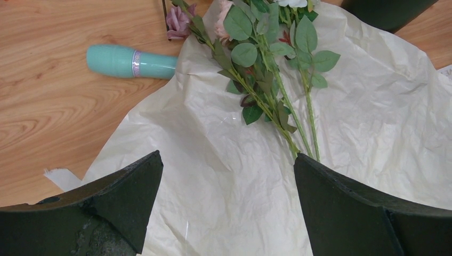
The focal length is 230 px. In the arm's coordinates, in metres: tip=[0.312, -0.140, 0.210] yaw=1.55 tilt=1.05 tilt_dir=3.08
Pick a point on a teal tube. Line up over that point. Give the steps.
Teal tube: at (115, 61)
Going straight down, the gripper lands at: (218, 162)
Gap right in the picture: about -0.141 m
Gap up in the picture: about 0.132 m
Picture right, in the arm's axes = (cos(yaw), sin(yaw)) = (cos(1.55), sin(1.55)) = (0.021, 1.000)
Picture up, in the arm's axes = (-sin(yaw), cos(yaw)) = (-1.000, 0.021)
Move = gap right * picture right + gap up * picture up = -0.141 * (0.021, 1.000) + 0.132 * (-1.000, 0.021) = (-0.135, -0.138) m
Goal = tip + move = (0.312, -0.140) + (-0.135, -0.138) = (0.177, -0.278) m
Distance to move = sqrt((-0.135)^2 + (-0.138)^2) = 0.193 m
Already lined up (within 0.02 m)? 0.193 >= 0.02, so no
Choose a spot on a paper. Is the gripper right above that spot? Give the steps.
Paper: at (226, 210)
Going straight down, the gripper lands at: (218, 162)
Gap right in the picture: about 0.013 m
Gap up in the picture: about -0.069 m
Picture right, in the arm's axes = (cos(yaw), sin(yaw)) = (cos(1.55), sin(1.55)) = (0.021, 1.000)
Picture up, in the arm's axes = (-sin(yaw), cos(yaw)) = (-1.000, 0.021)
Move = gap right * picture right + gap up * picture up = 0.013 * (0.021, 1.000) + (-0.069) * (-1.000, 0.021) = (0.069, 0.012) m
Goal = tip + move = (0.312, -0.140) + (0.069, 0.012) = (0.381, -0.128) m
Distance to move = sqrt(0.069^2 + 0.012^2) = 0.070 m
Lined up (within 0.02 m)? 0.070 >= 0.02, so no
